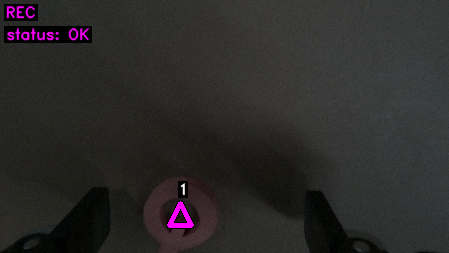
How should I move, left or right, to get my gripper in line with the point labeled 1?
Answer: left
